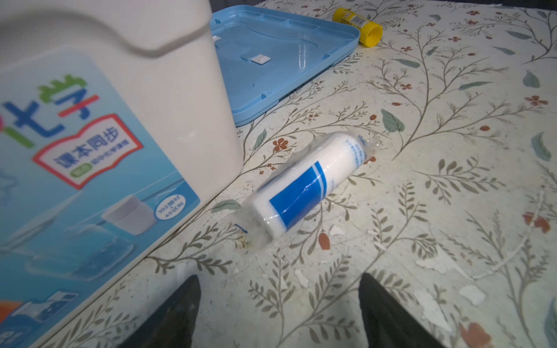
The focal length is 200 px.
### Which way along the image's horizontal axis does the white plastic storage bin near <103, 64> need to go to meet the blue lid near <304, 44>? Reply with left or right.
right

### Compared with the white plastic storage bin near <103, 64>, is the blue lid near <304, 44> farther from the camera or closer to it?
farther

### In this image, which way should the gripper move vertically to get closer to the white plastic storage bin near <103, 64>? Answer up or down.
up

